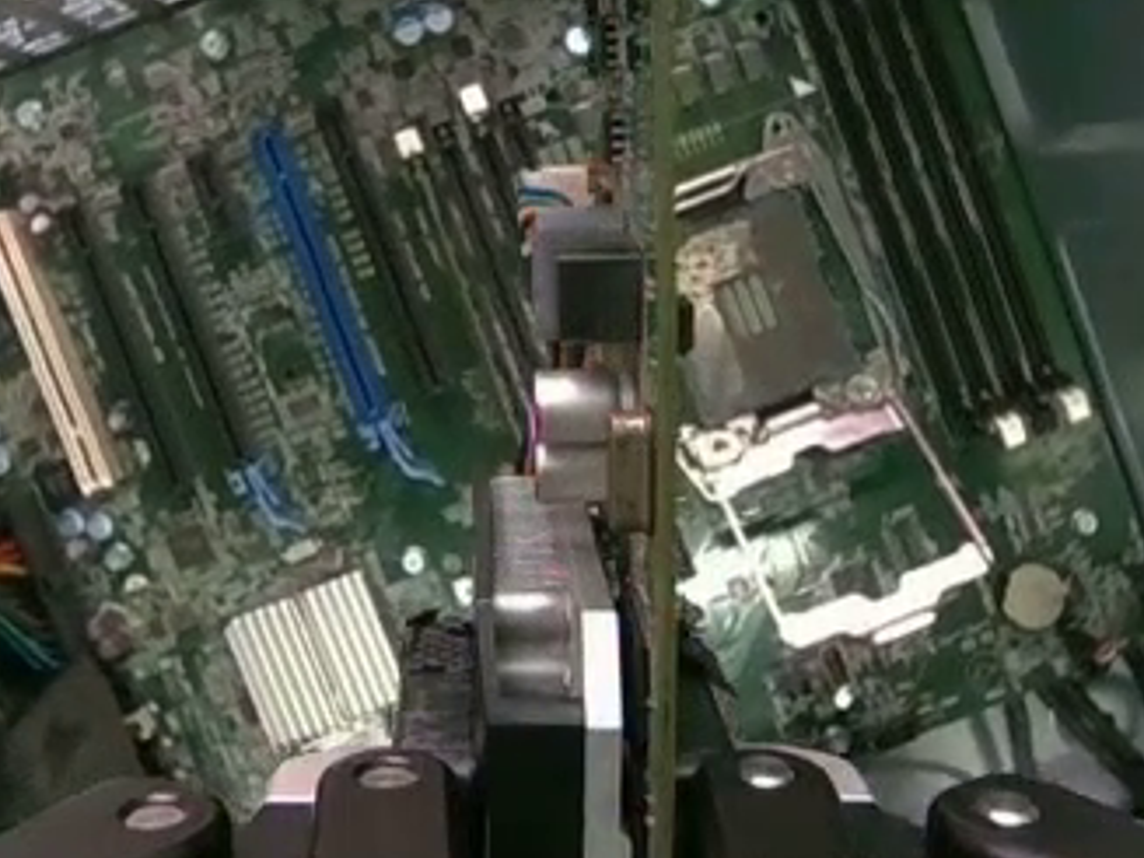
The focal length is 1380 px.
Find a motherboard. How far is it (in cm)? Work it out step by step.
Location: (215, 250)
Edge pixels: (6, 499), (1010, 159)
Size in the image = sqrt((1010 - 6)^2 + (499 - 159)^2) = 1060 px
Actual size ≈ 31.5 cm
Depth = focal length * actual size / size in the image = 1380 * 31.5 / 1060 = 41.0 cm
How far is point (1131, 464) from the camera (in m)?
0.415
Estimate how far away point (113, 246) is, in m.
0.408
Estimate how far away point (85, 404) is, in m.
0.398
